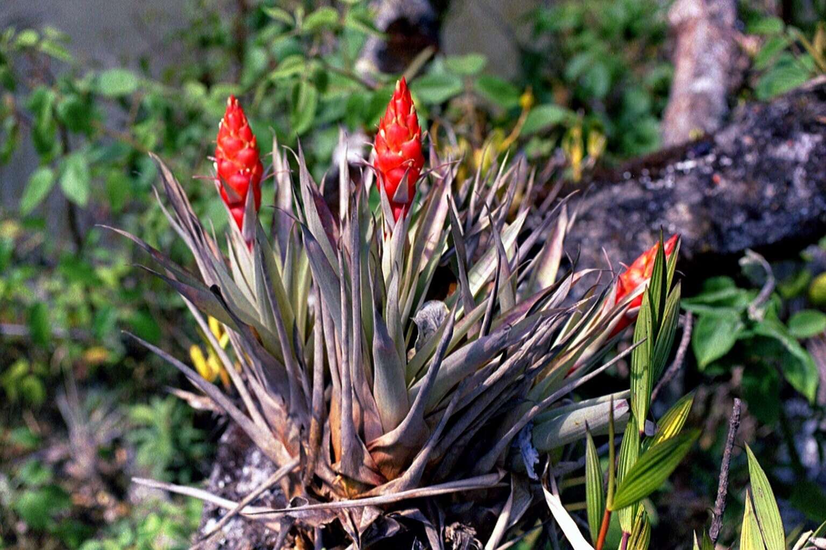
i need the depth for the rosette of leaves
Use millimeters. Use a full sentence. From the lens, the rosette of leaves is about 913 mm away.
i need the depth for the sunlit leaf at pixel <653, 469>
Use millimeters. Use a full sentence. The sunlit leaf at pixel <653, 469> lies at roughly 757 mm from the camera.
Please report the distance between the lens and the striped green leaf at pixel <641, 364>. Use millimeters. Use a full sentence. Along the camera's viewing axis, the striped green leaf at pixel <641, 364> is 822 mm out.
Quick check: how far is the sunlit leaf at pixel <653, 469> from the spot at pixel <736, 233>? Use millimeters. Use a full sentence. The Euclidean distance from the sunlit leaf at pixel <653, 469> to the spot at pixel <736, 233> measures 674 mm.
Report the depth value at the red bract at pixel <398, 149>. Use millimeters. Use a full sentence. The estimated depth of the red bract at pixel <398, 149> from the camera is 903 mm.
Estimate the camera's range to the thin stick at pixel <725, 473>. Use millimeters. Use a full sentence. From the lens, the thin stick at pixel <725, 473> is about 818 mm away.
